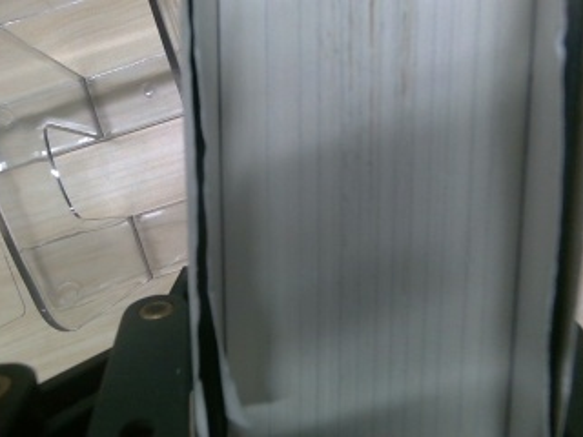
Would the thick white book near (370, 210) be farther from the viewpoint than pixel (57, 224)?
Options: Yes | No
No
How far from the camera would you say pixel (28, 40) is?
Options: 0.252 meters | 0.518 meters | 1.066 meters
0.252 meters
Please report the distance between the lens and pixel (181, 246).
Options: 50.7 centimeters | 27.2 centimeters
27.2 centimeters
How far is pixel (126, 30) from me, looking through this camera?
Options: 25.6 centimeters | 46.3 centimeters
25.6 centimeters
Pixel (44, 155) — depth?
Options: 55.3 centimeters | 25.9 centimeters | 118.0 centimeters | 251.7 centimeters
25.9 centimeters
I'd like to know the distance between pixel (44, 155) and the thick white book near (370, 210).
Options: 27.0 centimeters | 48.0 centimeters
27.0 centimeters
